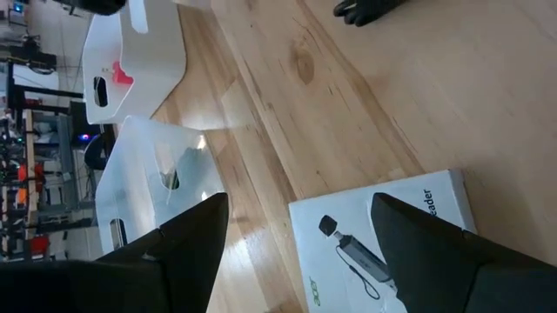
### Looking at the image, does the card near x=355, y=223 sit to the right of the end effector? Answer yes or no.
Yes.

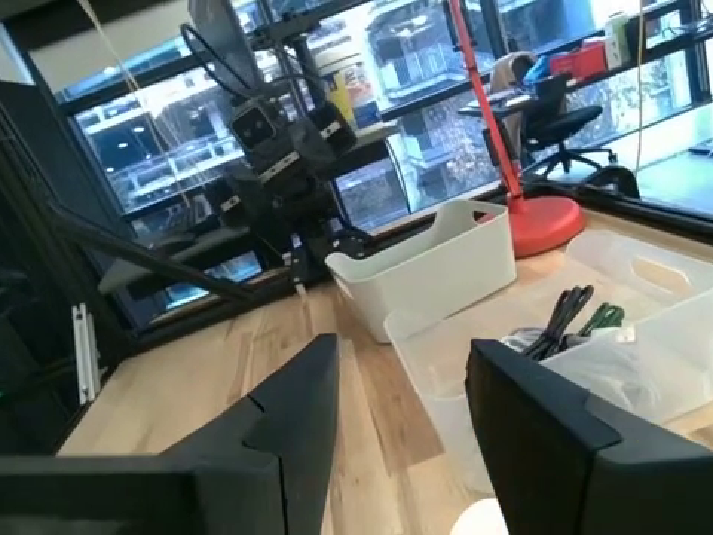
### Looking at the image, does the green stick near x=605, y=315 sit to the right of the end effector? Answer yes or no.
Yes.

